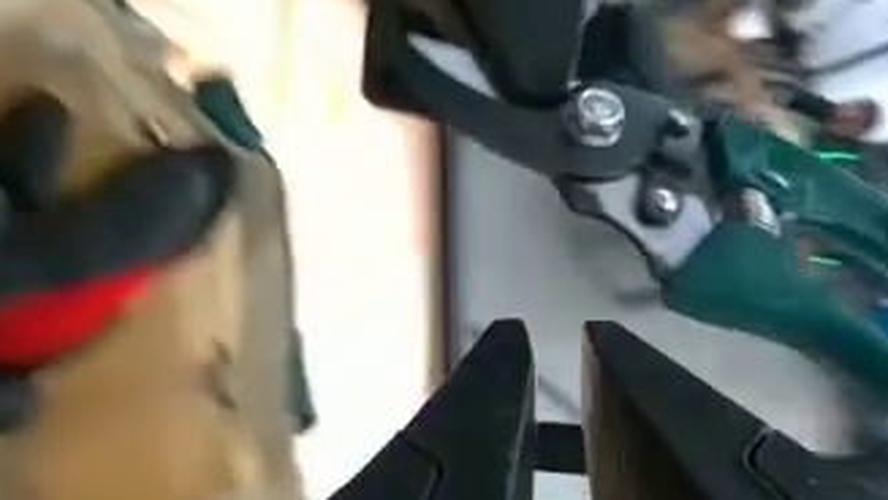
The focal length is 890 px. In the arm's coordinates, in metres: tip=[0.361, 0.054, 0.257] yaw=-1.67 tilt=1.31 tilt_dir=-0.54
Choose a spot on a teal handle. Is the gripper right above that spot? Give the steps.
Teal handle: at (745, 289)
Going straight down, the gripper lands: left of the picture
Gap right in the picture ≈ 0.059 m
Gap up in the picture ≈ 0.044 m
Picture right, in the arm's axes = (cos(yaw), sin(yaw)) = (cos(-1.67), sin(-1.67)) = (-0.099, -0.995)
Picture up, in the arm's axes = (-sin(yaw), cos(yaw)) = (0.995, -0.099)
Move = gap right × picture right + gap up × picture up = 0.059 × (-0.099, -0.995) + 0.044 × (0.995, -0.099) = (0.038, -0.063) m
Goal = tip + move = (0.361, 0.054) + (0.038, -0.063) = (0.399, -0.009) m
Distance to move = √(0.038² + (-0.063)²) = 0.074 m
Lined up (within 0.02 m)? 0.074 ≥ 0.02, so no
